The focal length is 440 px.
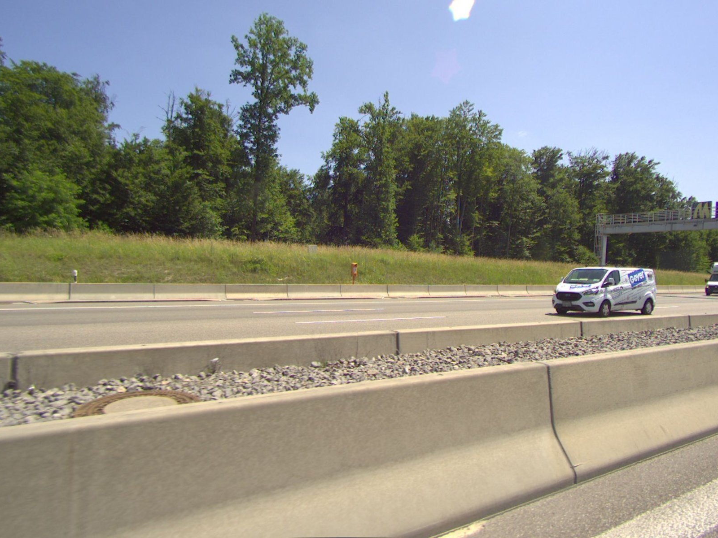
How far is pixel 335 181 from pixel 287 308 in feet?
192

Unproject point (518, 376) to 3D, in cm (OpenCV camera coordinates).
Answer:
(117, 76, 325)

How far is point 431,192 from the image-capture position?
76.7 meters

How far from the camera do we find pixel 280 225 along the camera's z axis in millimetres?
63354

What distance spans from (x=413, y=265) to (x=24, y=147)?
109 ft

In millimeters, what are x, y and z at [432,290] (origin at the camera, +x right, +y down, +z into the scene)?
(5108, 1444, 30973)

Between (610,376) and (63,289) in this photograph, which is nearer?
(610,376)

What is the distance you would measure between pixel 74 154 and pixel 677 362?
1843 inches

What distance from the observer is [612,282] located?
1833cm

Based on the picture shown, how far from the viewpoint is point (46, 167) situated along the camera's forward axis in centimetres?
3812

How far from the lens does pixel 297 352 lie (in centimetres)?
439

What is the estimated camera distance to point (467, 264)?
4264 centimetres

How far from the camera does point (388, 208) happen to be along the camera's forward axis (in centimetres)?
5743

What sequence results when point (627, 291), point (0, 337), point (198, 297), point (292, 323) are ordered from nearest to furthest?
point (0, 337) → point (292, 323) → point (627, 291) → point (198, 297)

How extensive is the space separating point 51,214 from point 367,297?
80.8 feet

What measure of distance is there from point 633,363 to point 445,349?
187 cm

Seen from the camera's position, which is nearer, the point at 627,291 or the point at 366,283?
the point at 627,291

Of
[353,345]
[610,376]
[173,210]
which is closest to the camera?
[610,376]

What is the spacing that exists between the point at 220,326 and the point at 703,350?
9.60 metres

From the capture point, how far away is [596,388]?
12.3 ft

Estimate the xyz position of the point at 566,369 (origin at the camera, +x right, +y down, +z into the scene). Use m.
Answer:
(1.66, 0.78, 3.59)

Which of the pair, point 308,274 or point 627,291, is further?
point 308,274

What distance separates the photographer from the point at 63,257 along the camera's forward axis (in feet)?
79.2
